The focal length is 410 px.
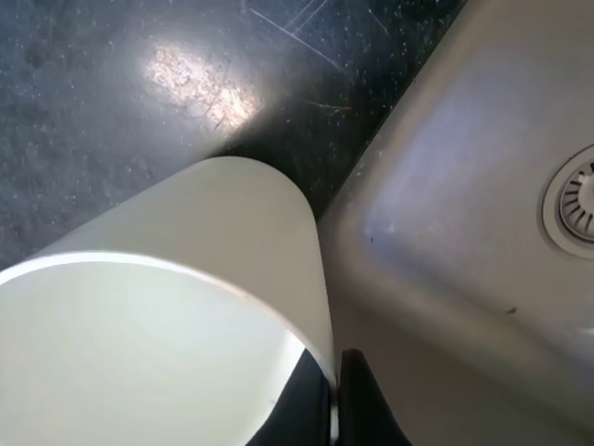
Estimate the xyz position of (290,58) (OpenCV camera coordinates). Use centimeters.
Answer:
(-0.2, -5.3, 13.3)

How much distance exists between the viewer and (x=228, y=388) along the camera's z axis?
0.402ft

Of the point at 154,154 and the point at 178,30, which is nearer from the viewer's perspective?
the point at 178,30

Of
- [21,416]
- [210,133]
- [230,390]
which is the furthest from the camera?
[210,133]

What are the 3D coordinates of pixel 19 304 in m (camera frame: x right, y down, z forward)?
(-0.063, 0.018, 0.097)

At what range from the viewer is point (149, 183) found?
163mm

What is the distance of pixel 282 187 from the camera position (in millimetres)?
139

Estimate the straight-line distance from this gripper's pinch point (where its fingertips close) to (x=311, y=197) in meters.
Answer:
0.074

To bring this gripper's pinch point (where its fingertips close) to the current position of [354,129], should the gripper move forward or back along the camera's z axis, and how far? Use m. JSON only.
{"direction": "forward", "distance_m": 0.043}

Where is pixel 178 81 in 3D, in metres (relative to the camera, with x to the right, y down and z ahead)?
(-0.040, -0.048, 0.142)

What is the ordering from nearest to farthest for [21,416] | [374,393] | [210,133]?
[374,393] → [21,416] → [210,133]

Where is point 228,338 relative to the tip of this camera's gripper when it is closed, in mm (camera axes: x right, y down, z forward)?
(-30, 1, 34)

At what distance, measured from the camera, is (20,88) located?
155 mm

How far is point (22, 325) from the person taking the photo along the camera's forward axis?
0.331ft

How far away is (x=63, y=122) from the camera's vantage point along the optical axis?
0.517 ft

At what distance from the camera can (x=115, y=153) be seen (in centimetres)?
15.9

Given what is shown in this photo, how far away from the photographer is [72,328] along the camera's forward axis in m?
0.111

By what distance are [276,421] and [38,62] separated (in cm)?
14.8

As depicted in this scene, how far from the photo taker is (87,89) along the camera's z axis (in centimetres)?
14.9

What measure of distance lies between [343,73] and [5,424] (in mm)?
130

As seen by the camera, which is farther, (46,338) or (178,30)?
(178,30)

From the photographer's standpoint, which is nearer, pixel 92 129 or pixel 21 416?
pixel 21 416

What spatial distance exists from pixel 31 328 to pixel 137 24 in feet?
0.309

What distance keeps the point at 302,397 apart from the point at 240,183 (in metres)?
0.068

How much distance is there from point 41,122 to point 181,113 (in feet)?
0.183

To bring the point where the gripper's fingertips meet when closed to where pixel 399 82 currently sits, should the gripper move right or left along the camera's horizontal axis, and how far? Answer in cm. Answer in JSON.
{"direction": "right", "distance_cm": 2.4}
